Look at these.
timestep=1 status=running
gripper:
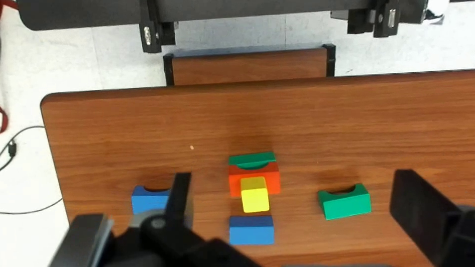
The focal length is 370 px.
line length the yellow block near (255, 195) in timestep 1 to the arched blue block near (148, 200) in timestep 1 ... 15.5 centimeters
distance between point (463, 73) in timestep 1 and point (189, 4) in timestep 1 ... 34.1 centimeters
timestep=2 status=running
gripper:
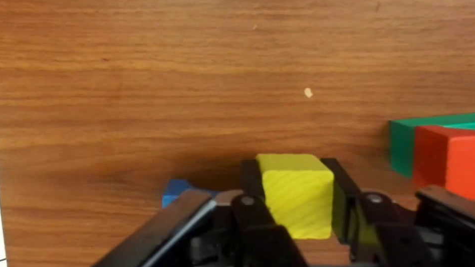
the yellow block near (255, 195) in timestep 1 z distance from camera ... 40.5 centimeters
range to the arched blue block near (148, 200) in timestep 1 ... 47.7 centimeters
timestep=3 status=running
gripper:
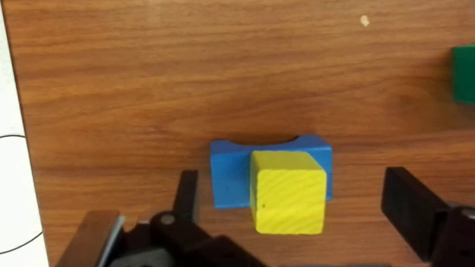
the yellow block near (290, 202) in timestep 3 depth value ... 15.7 centimeters
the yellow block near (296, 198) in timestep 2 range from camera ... 15.1 centimeters
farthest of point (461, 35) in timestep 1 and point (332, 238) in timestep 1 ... Point (461, 35) in timestep 1
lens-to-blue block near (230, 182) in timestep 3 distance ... 18.7 centimeters
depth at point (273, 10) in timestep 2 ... 20.6 centimeters
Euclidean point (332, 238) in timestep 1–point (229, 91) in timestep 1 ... 26.3 centimeters
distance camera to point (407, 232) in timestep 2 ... 10.0 centimeters
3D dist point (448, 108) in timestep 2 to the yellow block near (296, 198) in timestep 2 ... 12.3 centimeters
